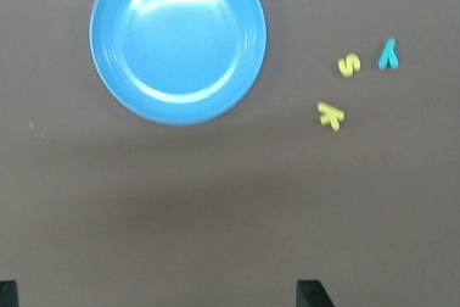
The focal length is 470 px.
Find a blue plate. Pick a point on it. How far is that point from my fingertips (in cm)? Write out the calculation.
Where the fingertips would meet: at (159, 291), depth ≈ 16.4 cm
Blue plate: at (178, 24), depth ≈ 54.4 cm
Forward = object depth - fingertip depth = 54.4 - 16.4 = 38.0 cm
Right of the fingertips ≈ -0.2 cm
Down from the fingertips ≈ -16.3 cm
Total distance = √(forward² + right² + down²) = √(38.0² + (-0.2)² + (-16.3)²) = 41.3 cm
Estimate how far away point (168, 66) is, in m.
0.551
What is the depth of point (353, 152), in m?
0.574
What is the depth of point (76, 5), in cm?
54.6
